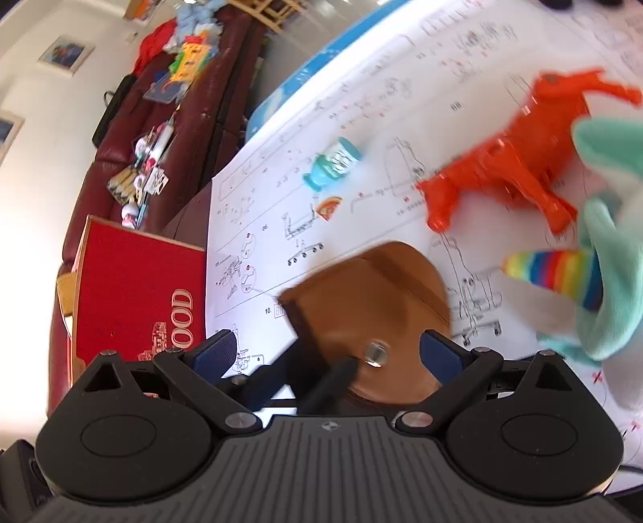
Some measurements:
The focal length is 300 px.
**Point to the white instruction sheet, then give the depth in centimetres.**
[281, 193], 37 cm

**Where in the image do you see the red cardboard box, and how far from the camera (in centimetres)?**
[140, 290], 38 cm

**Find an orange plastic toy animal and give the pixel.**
[519, 157]

